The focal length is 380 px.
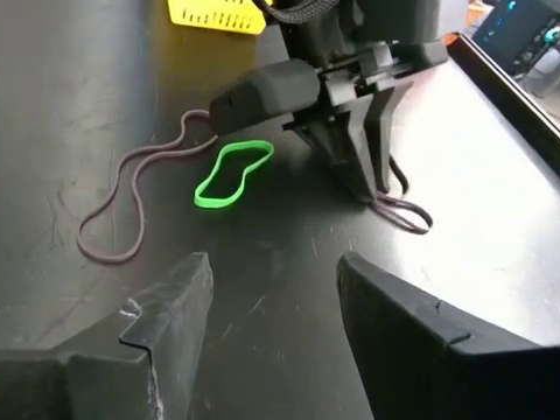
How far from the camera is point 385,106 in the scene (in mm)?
274

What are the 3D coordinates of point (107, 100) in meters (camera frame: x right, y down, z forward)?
(-0.124, -0.079, 0.262)

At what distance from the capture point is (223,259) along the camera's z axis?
21.6cm

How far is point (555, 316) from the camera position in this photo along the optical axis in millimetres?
280

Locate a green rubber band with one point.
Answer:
(231,173)

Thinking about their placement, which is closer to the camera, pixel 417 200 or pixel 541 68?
pixel 417 200

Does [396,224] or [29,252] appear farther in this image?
[396,224]

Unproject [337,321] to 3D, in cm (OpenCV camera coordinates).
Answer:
(3.2, 6.3, 21.8)

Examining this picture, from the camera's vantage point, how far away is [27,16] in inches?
11.48

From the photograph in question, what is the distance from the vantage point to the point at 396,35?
20.0 centimetres

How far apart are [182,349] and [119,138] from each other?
0.679 feet

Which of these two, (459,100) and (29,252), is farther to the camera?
(459,100)

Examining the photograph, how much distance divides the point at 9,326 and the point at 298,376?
0.450 feet

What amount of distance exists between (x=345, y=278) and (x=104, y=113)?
0.223 meters

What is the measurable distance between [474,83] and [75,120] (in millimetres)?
463

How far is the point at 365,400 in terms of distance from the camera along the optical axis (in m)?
0.196

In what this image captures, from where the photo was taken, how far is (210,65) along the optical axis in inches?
12.99

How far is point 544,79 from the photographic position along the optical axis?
9.873 feet
